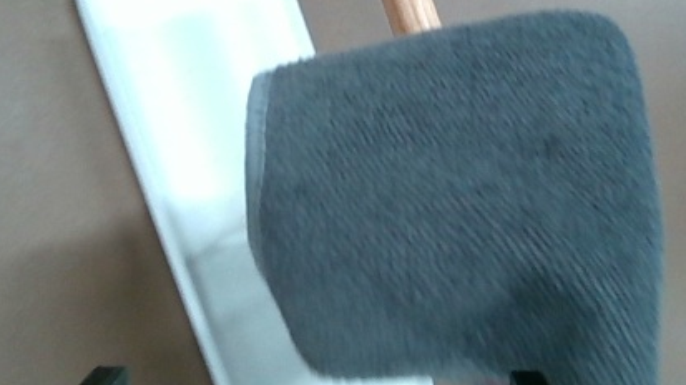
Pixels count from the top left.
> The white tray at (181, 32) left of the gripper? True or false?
True
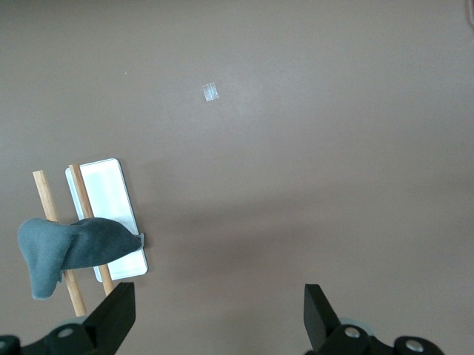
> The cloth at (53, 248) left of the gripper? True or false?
True
